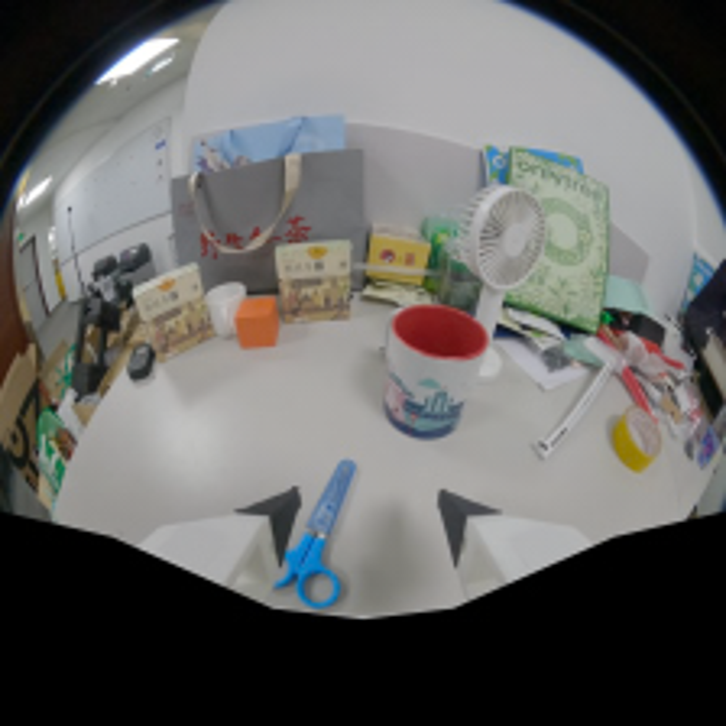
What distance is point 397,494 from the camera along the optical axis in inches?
8.22

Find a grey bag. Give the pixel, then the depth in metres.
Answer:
[267,202], 0.324 metres

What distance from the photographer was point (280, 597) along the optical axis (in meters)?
0.137

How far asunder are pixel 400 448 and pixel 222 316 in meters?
0.284

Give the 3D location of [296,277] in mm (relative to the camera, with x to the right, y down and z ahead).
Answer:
(-87, -114, 349)

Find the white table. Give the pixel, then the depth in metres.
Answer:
(196,439), 0.240 metres

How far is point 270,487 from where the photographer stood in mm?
209

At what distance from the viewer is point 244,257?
385mm

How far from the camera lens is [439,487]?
21.2 cm

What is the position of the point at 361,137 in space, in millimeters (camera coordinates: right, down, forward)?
(-3, -397, 373)

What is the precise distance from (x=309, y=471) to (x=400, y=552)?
0.100 m

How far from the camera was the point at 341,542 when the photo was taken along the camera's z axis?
0.176m

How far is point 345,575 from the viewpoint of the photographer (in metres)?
0.156

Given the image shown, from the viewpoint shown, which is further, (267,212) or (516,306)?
(516,306)

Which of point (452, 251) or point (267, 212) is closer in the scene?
point (267, 212)

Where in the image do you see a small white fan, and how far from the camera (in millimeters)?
(500, 244), 231 millimeters

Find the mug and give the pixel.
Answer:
(432, 374)

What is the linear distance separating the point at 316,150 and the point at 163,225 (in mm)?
2956

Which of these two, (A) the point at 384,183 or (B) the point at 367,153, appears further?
(A) the point at 384,183

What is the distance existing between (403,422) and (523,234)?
8.58 inches

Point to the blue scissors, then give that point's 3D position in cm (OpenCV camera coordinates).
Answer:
(319, 536), at (-3.1, 12.3, 17.4)

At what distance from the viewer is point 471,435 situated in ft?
0.832
